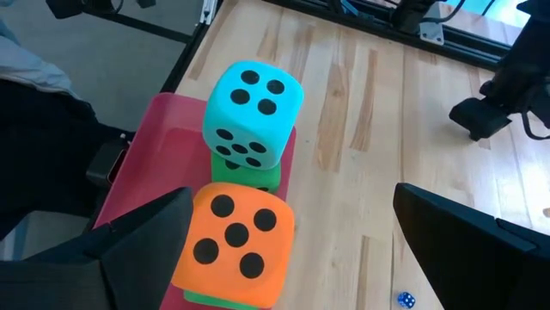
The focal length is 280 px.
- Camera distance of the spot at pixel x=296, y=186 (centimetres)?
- Approximately 39.4cm.
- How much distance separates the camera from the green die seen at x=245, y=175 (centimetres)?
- Approximately 30.4cm.
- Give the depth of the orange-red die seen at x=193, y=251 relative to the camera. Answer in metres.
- Approximately 0.187m.
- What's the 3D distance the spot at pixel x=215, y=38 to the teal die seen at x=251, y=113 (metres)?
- Approximately 0.313m.
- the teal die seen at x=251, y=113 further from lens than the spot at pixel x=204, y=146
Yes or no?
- No.
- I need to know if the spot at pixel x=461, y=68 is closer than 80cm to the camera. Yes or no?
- Yes.
